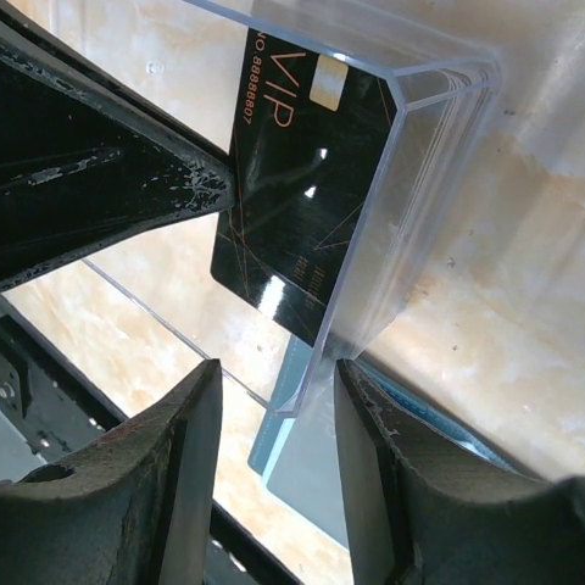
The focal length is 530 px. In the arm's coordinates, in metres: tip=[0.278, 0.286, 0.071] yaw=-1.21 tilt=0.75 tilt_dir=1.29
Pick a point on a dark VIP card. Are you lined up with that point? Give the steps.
Dark VIP card: at (315, 118)
Where the gripper would land if lowered vertically: (301, 351)
Offset right in the image ≈ 0.003 m
Offset up in the image ≈ 0.066 m
Image right, in the arm's axes = (cos(yaw), sin(yaw)) = (cos(-1.21), sin(-1.21)) = (0.353, -0.936)
Image up, in the arm's axes = (-sin(yaw), cos(yaw)) = (0.936, 0.353)
Move = offset right × image right + offset up × image up = 0.003 × (0.353, -0.936) + 0.066 × (0.936, 0.353) = (0.063, 0.020) m
New position = tip + move = (0.278, 0.286) + (0.063, 0.020) = (0.341, 0.306) m
Distance to move = √(0.063² + 0.020²) = 0.066 m
Lined up (within 0.02 m)? 0.066 ≥ 0.02, so no
